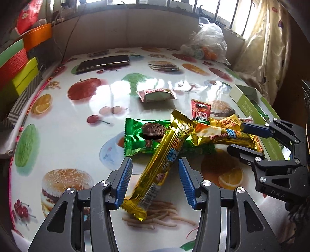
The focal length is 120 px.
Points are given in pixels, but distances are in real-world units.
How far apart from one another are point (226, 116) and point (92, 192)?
251 millimetres

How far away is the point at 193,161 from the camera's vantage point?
149 millimetres

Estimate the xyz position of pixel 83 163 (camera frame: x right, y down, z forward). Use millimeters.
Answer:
(-89, 42, 129)

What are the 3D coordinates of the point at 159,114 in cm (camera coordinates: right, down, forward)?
(0.9, -2.6, 19.2)

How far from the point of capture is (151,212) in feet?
0.353

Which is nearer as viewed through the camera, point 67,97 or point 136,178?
point 136,178

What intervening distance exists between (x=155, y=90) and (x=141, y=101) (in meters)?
0.031

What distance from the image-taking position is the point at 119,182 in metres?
0.079

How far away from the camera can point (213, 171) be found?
0.142 meters

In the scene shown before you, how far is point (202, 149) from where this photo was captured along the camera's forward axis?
14.8 centimetres

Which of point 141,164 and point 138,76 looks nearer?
point 141,164

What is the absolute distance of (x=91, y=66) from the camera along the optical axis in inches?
10.58

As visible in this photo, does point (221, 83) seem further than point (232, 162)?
Yes

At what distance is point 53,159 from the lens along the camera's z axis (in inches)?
4.78

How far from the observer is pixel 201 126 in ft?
0.483

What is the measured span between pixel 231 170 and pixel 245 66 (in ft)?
2.645

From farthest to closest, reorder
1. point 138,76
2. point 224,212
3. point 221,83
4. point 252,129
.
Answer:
point 221,83 > point 138,76 > point 252,129 > point 224,212

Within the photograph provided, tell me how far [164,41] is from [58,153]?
0.584 m

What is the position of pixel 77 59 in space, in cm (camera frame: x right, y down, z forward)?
(-28.7, -26.4, 32.1)

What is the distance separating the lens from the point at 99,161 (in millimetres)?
135

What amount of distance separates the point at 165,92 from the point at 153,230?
204 mm

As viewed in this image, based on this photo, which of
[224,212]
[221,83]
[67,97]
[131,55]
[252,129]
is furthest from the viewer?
[131,55]

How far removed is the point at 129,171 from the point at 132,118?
0.080 meters
